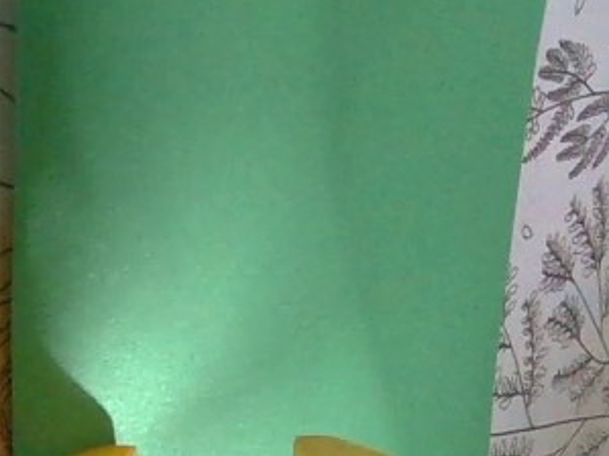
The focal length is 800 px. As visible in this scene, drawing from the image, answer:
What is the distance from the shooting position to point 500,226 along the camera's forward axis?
141 mm

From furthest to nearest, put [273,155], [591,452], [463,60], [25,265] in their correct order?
[591,452]
[463,60]
[273,155]
[25,265]

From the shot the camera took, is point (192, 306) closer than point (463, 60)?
Yes

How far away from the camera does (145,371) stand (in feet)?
0.297

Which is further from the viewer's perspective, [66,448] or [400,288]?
[400,288]

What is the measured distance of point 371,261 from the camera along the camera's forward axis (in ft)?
0.381

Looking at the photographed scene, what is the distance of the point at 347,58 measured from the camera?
10.1 centimetres

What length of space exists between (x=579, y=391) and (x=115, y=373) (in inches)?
5.16

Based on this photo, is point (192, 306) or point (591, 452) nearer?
point (192, 306)

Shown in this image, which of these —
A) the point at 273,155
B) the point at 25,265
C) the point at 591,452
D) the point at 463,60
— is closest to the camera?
the point at 25,265

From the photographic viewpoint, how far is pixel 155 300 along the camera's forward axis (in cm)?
8.9

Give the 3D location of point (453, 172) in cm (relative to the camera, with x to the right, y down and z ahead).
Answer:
(2.2, -0.9, 12.6)

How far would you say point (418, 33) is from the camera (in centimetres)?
11.0

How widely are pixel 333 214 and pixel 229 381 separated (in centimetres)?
2.6

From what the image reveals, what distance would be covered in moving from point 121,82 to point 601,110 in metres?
0.113

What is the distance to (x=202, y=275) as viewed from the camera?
0.305 feet

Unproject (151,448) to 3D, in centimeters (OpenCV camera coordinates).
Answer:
(-1.8, 2.6, 9.4)

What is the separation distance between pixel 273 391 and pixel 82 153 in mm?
46

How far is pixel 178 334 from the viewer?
9.3 centimetres

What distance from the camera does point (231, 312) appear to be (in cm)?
9.8

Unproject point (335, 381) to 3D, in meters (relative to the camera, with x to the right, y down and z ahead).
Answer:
(0.004, 0.022, 0.118)

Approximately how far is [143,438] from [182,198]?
0.029m
